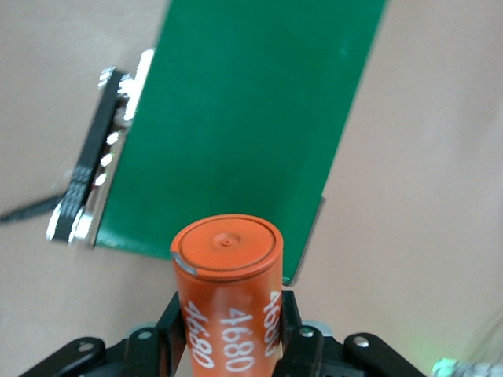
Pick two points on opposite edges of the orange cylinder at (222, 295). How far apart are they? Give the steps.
Real span ≈ 4.2 cm
Edges: (179, 295), (280, 295)
Span in pixels = 280 - 179 = 101 px
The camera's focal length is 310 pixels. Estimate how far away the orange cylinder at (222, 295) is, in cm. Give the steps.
Depth = focal length * real span / span in pixels = 310 * 4.2 / 101 = 12.9 cm
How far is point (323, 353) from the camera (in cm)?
10.8
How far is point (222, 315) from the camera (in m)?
0.115
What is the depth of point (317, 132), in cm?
23.2
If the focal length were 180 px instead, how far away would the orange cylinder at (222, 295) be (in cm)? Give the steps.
Depth = focal length * real span / span in pixels = 180 * 4.2 / 101 = 7.5 cm
